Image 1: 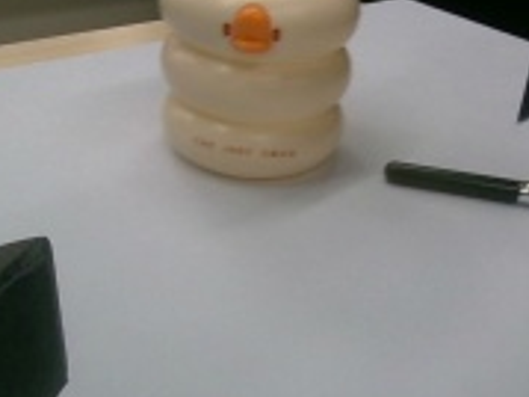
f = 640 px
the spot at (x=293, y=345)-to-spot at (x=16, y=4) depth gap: 1356 millimetres
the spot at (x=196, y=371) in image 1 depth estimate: 231 millimetres
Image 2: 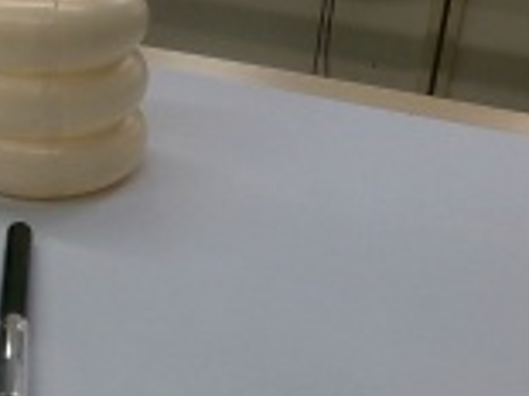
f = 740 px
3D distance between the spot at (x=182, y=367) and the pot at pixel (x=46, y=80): 151 millimetres
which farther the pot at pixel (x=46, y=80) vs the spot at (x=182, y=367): the pot at pixel (x=46, y=80)
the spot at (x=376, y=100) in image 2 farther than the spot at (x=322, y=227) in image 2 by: 221 millimetres
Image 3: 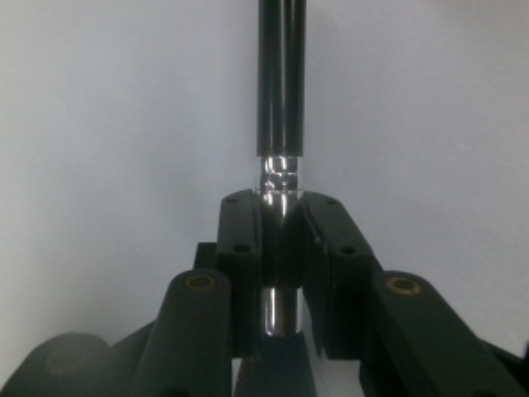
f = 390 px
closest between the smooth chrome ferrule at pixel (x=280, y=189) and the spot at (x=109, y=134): the smooth chrome ferrule at pixel (x=280, y=189)
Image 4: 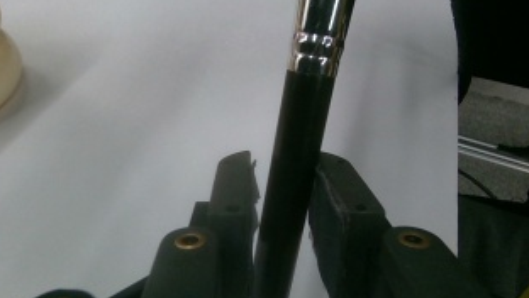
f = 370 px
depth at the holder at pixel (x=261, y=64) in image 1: 310 millimetres
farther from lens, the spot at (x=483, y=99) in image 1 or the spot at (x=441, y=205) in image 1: the spot at (x=483, y=99) in image 1
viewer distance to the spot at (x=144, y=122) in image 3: 135 millimetres
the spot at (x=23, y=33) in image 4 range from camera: 280 millimetres
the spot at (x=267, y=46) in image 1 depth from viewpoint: 299 millimetres
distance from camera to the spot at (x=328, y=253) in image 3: 74 millimetres
